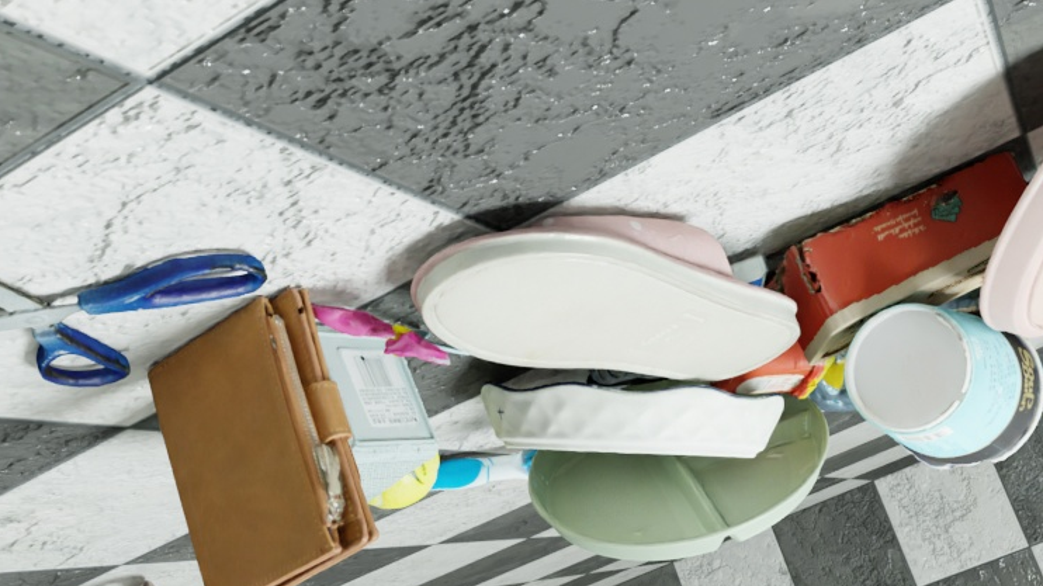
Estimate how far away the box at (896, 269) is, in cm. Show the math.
Opposite edges: (770, 287), (1020, 170)
Physical span parallel to the image plane ≈ 17.9 cm
Span in the image = √((1020 − 770)² + (287 − 170)²) = 276 px
Focal length ≈ 1290 px
Depth = focal length × physical span / span in the image = 1290 × 17.9 / 276 = 83.7 cm
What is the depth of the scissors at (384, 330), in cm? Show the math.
Opposite edges: (312, 308), (450, 360)
Physical span parallel to the image plane ≈ 7.7 cm
Span in the image = √((450 − 312)² + (360 − 308)²) = 147 px
Depth = focal length × physical span / span in the image = 1290 × 7.7 / 147 = 67.6 cm
